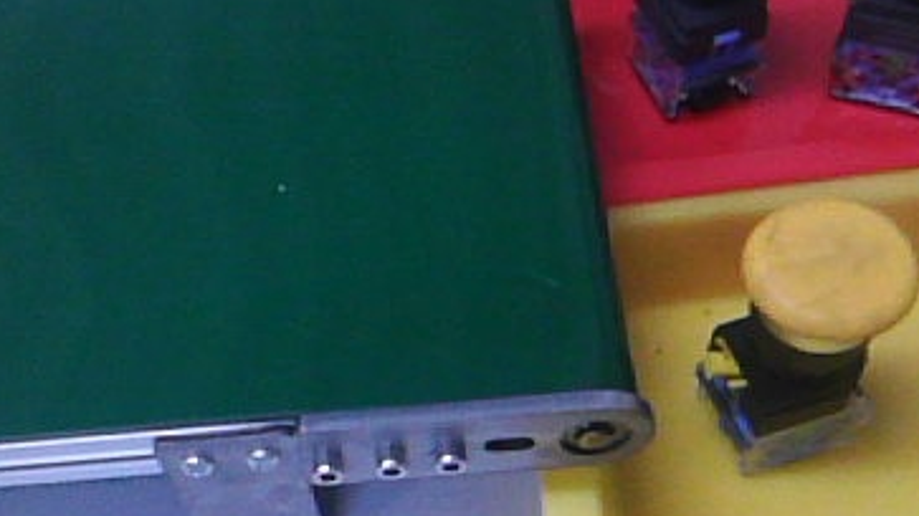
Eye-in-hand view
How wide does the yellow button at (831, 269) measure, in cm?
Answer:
Somewhere near 3.7 cm.
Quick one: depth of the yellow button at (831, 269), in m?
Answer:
It's 0.279 m away.
